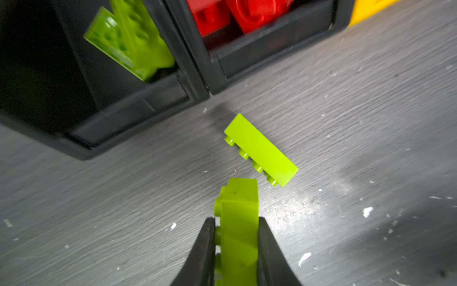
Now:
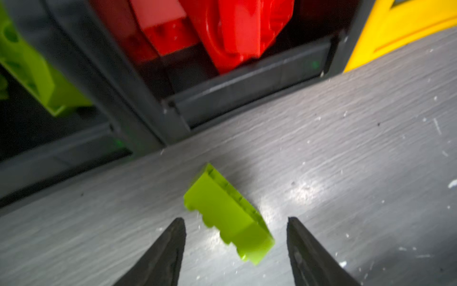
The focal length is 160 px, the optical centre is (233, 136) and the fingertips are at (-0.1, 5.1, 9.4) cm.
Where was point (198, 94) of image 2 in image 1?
[232, 48]
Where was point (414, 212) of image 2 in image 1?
[445, 160]
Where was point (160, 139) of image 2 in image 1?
[206, 87]
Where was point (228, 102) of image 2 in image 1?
[254, 56]
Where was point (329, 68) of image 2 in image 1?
[335, 20]
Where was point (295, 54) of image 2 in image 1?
[305, 10]
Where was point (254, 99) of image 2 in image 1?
[275, 52]
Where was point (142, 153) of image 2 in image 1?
[195, 100]
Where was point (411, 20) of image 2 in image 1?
out of view
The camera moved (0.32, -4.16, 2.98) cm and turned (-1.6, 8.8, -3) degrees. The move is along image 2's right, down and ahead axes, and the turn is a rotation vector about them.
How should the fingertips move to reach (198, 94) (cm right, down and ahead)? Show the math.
In image 1: (232, 48)
Lens distortion: small, but non-square pixels can throw off triangulation
Depth ≈ 7.9 cm
Right of the camera = (x - centre x) × depth / focal length = (198 - 233) × 7.9 / 160 = -1.7 cm
Down from the camera = (y - centre y) × depth / focal length = (94 - 136) × 7.9 / 160 = -2.1 cm
Offset = (right, down, depth) - fingertips = (-1.7, -2.1, 7.9) - (-0.1, 5.1, 9.4) = (-1.6, -7.2, -1.5) cm
Between the fingers? no
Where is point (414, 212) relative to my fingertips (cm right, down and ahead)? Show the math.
In image 1: (445, 160)
Lens distortion: small
With the camera's turn undone = (445, 160) rotated by (1.6, -8.8, 3) degrees = (387, 161)
Shift in y = 161 - 212 = -51 px
Pixels from centre = 161 - 136 = 25 px
Depth = (focal length × move down - pixels from centre × move ahead) / shift = (160 × (-4.16) - 25 × 2.98) / (-51) = (-665.6 - 74.5) / (-51) = -740.1 / (-51) = 14.5 cm
Right of the camera ≈ 16.4 cm
Down from the camera ≈ 6.5 cm
Offset = (right, down, depth) - fingertips = (16.4, 6.5, 14.5) - (-0.1, 5.1, 9.4) = (16.5, 1.4, 5.1) cm
Between the fingers? no
